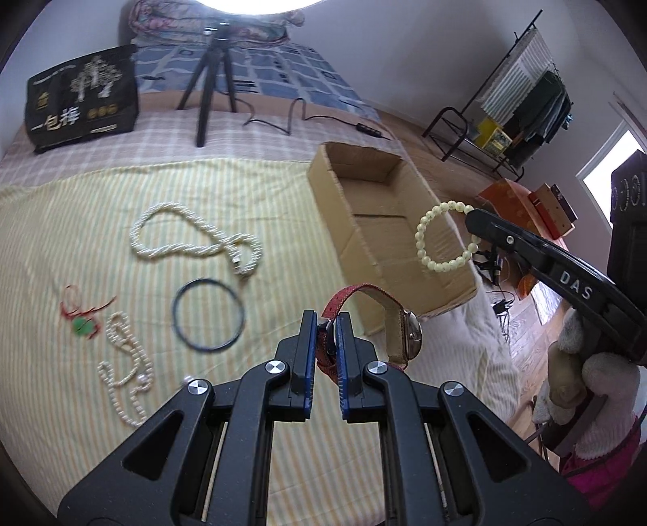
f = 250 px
### please estimate depth for the spot at column 433, row 409
(Unit: centimetres) Roughly is fine.
Maybe 6 cm.

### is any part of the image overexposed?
yes, the lamp at the top and the window on the right are blown out to white.

### Tell me the distance from the viewpoint to the wristwatch at column 398, row 334. (Unit: centimetres) Roughly is fine.
Its depth is about 13 cm.

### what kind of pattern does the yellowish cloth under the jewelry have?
it has thin, pale stripes.

### How far is the spot at column 533, row 215 from me, looking through this camera? (Unit: centimetres) Roughly is fine.
120 cm or so.

### How far is the spot at column 426, row 141 from me, looking through this camera? (Unit: centimetres) Roughly is fine.
The spot at column 426, row 141 sits about 173 cm away.

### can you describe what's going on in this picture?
a pair of black gripper jaws is holding a watch with a red strap above a cloth-covered bed, where some jewelry and an open cardboard box are laid out. on the right, someone in a light knit glove is by another black gripper that has a beaded bracelet on it. a clothes rack and a bright window are in the background.

